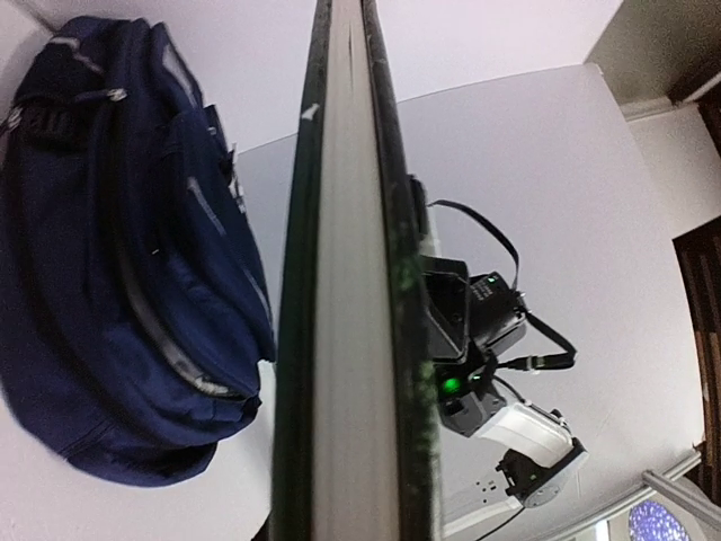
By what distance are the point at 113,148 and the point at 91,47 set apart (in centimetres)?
14.0

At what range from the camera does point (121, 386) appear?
0.605 feet

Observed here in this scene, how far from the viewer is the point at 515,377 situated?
2.335ft

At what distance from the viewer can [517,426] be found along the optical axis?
0.38 meters

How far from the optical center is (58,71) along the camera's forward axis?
0.21m

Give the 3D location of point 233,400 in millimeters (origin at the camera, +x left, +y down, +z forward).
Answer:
(96, 112, 291)

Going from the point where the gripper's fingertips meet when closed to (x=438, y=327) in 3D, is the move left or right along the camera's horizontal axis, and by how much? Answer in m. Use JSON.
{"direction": "right", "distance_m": 0.059}

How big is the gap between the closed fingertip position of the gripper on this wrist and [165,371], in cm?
16.5

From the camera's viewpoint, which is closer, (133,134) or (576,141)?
(133,134)

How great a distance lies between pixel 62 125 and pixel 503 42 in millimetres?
758

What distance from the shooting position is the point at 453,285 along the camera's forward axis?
10.84 inches

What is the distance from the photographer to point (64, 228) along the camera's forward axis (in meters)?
0.18

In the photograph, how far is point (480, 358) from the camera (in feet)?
1.12

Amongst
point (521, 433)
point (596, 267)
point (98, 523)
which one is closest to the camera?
point (98, 523)

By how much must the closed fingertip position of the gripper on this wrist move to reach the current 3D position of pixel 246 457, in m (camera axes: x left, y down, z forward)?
(0.144, 0.213, 0.373)

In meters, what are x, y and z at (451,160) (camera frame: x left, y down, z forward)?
(-0.213, -0.218, 0.776)

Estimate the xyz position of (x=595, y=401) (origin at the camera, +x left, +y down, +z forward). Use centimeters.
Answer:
(-53.4, 30.2, 68.5)

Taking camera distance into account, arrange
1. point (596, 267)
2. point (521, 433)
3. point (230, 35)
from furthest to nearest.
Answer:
1. point (596, 267)
2. point (230, 35)
3. point (521, 433)

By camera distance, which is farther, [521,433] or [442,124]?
[442,124]

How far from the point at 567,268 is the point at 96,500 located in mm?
847

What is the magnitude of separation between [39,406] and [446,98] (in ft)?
2.87

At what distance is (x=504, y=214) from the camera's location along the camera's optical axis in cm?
75.3

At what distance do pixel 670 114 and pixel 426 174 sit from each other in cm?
151.5

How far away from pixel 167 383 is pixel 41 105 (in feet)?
0.71

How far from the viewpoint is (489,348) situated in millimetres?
341

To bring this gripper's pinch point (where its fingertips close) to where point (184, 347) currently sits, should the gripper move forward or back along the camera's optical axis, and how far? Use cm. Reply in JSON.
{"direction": "forward", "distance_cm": 11.8}
